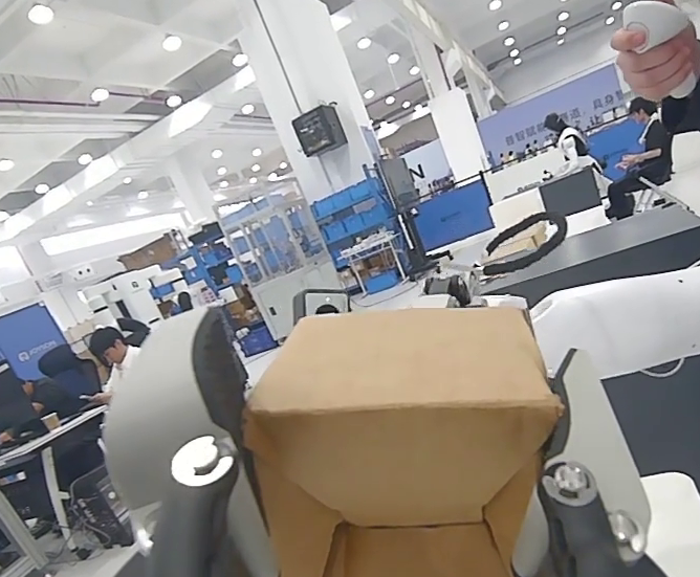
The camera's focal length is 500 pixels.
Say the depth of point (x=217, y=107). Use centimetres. around 711.9 centimetres
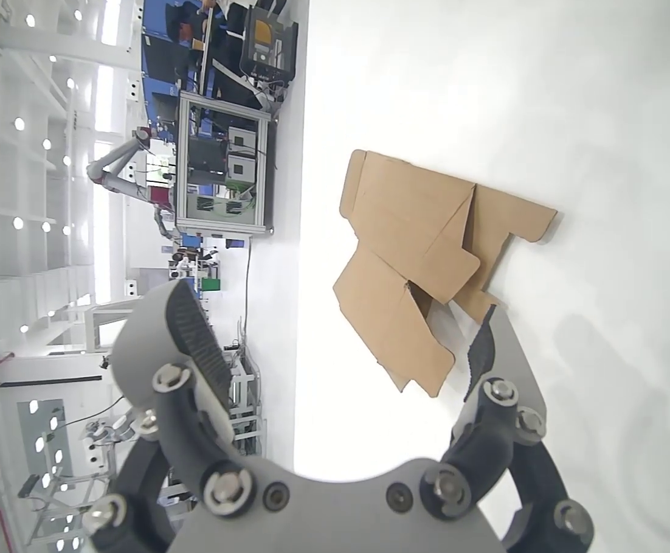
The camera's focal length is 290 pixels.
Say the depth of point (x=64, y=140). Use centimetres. around 476.1 centimetres
